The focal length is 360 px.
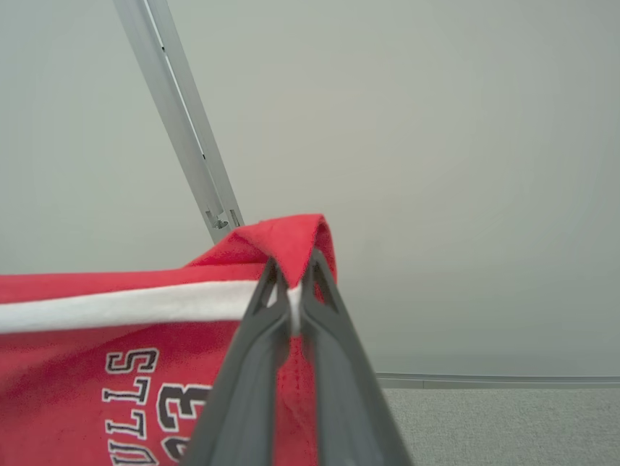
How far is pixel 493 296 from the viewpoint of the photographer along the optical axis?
0.59m

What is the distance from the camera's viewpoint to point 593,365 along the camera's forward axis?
609 mm

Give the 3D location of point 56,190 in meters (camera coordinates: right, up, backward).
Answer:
(-0.469, 0.079, -0.620)

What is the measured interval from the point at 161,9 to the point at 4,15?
0.28 metres

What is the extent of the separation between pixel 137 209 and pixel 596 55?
26.08 inches

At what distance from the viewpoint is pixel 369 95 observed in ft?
1.42

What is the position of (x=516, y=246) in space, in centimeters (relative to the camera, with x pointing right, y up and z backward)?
(29.8, -2.0, -53.5)

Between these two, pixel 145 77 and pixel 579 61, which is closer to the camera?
pixel 579 61

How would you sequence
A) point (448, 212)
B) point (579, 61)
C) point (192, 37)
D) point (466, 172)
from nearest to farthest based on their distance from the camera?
point (579, 61) → point (192, 37) → point (466, 172) → point (448, 212)

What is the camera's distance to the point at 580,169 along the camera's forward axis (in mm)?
440

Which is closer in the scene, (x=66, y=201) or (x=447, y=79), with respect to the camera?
(x=447, y=79)

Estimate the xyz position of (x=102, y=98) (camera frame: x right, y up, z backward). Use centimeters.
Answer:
(-30.9, 20.1, -50.4)

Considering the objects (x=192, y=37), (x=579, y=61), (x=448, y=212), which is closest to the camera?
(x=579, y=61)

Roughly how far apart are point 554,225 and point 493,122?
18.1 cm

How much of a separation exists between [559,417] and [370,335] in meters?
0.34

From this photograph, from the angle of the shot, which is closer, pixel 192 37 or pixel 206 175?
pixel 192 37

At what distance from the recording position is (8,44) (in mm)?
493

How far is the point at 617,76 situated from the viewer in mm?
375

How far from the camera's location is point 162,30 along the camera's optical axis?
425 mm

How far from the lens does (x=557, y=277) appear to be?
1.796 feet

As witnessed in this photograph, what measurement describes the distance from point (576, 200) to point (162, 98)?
1.836ft

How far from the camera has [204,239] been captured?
62.9 centimetres

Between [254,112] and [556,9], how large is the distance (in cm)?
34.2
